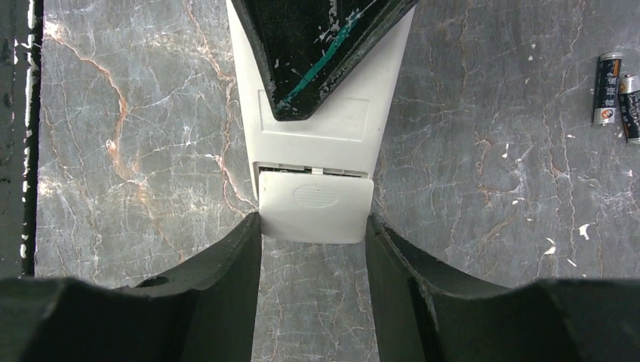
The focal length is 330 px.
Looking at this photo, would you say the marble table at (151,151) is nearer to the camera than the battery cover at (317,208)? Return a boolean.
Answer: false
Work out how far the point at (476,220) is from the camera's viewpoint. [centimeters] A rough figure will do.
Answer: 21cm
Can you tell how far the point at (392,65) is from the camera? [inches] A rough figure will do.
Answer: 4in
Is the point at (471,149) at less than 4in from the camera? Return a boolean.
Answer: false
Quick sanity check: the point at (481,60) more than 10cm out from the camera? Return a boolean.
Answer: true
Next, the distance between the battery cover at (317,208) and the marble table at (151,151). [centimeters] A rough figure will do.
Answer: 12cm
